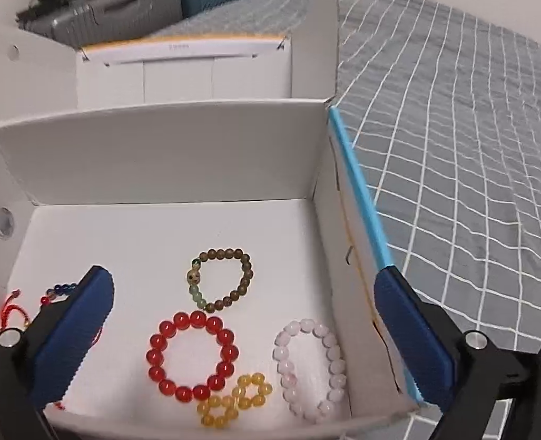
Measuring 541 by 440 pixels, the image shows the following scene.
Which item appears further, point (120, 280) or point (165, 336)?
point (120, 280)

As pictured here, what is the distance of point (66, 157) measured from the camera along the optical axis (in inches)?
10.52

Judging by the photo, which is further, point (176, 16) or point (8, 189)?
point (176, 16)

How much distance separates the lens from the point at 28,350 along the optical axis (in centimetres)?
5.9

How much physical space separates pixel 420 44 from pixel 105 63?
2.529 ft

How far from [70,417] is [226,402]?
120mm

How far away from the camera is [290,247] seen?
0.307 meters

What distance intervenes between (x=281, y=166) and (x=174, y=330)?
176 mm

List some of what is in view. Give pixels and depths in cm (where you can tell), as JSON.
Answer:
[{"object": "red bead bracelet", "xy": [193, 354]}, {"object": "pale pink bead bracelet", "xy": [310, 368]}, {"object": "bed", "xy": [502, 165], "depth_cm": 41.7}, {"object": "small yellow bead bracelet", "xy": [235, 400]}, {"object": "brown bead bracelet", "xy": [221, 279]}, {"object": "white cardboard box", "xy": [160, 149], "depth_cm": 27.4}]

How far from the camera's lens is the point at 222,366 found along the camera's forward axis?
23.4 centimetres

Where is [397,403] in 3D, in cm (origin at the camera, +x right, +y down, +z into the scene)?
(6.7, 9.8, 14.1)

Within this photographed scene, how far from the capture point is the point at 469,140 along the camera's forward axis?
452 mm

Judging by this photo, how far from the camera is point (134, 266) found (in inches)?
11.23

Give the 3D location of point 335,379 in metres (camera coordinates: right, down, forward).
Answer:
(0.052, 0.125, 0.229)

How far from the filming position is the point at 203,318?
0.254 metres

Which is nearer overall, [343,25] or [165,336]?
[165,336]

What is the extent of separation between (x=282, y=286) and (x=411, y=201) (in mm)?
183

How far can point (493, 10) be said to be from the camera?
74.8 cm
